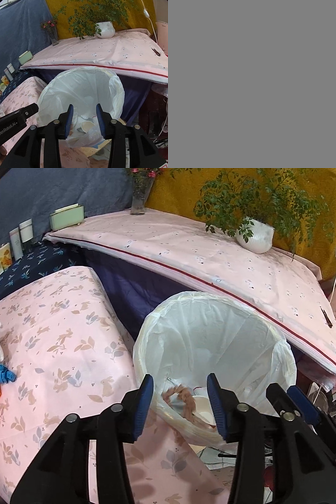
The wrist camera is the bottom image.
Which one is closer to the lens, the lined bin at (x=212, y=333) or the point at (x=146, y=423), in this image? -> point at (x=146, y=423)
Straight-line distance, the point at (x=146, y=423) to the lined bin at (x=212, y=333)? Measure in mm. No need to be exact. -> 246
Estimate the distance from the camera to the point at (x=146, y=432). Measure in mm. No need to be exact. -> 144
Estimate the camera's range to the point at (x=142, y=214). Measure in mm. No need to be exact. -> 797
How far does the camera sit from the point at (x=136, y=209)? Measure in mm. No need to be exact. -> 766
